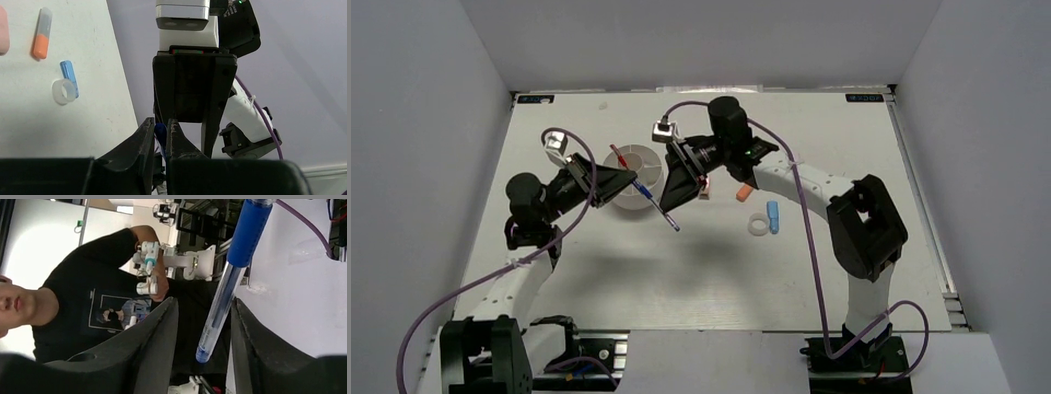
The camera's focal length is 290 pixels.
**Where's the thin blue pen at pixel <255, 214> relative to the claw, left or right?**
Right

